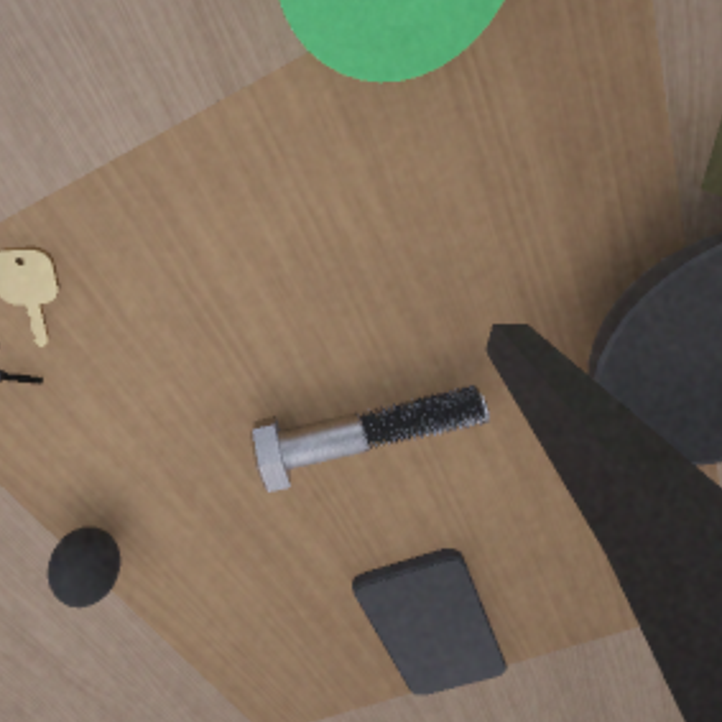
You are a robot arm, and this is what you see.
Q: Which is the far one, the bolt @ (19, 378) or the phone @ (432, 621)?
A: The phone
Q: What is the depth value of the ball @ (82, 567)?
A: 27.2 centimetres
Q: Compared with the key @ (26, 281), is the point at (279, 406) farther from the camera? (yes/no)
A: Yes
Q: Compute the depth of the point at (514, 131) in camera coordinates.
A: 21.7 centimetres
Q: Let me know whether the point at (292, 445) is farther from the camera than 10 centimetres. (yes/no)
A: Yes
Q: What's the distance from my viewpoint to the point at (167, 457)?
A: 28.1 centimetres
